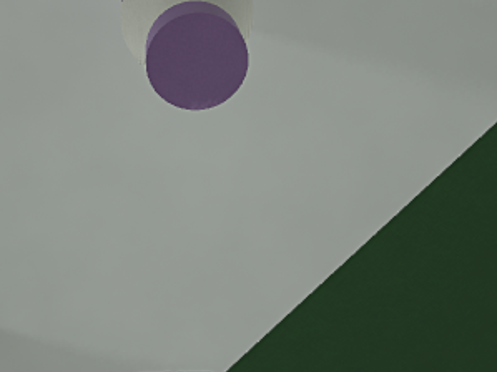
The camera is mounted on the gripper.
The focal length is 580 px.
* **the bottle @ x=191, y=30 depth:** 16.0cm
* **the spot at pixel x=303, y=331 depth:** 172.6cm
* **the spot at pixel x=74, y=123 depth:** 32.8cm
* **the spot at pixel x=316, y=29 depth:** 32.2cm
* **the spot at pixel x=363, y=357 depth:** 182.0cm
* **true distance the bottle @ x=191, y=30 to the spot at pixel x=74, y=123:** 19.0cm
